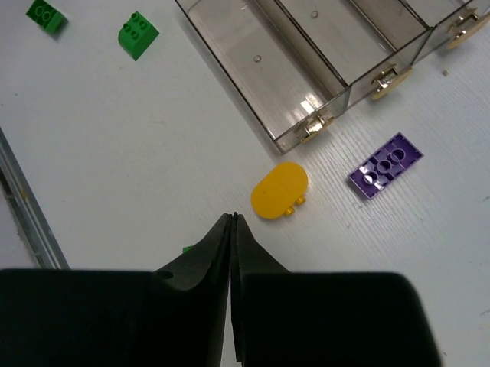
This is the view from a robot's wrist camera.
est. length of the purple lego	61 mm
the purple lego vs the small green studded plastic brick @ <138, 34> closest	the purple lego
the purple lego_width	31 mm
